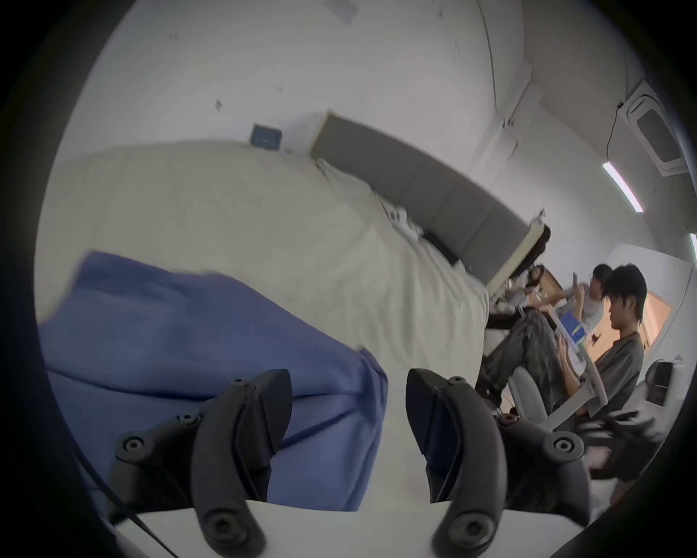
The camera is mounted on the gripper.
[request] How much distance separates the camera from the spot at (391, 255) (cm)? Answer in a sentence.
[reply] The spot at (391, 255) sits about 49.0 centimeters away.
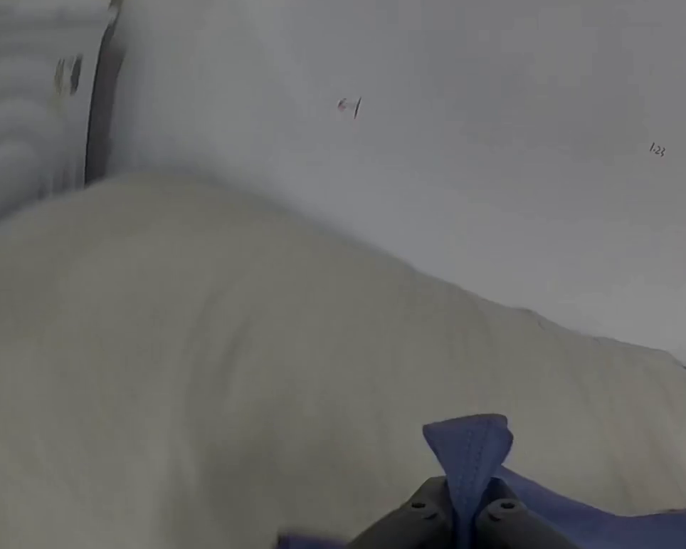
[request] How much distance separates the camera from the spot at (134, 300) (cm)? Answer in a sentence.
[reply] The spot at (134, 300) sits about 49.8 centimeters away.
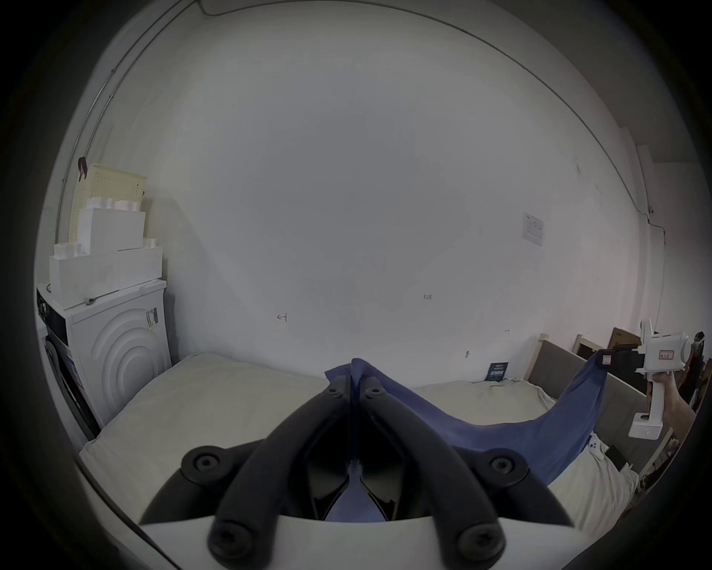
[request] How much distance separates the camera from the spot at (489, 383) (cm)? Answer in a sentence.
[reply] The spot at (489, 383) sits about 101.1 centimeters away.
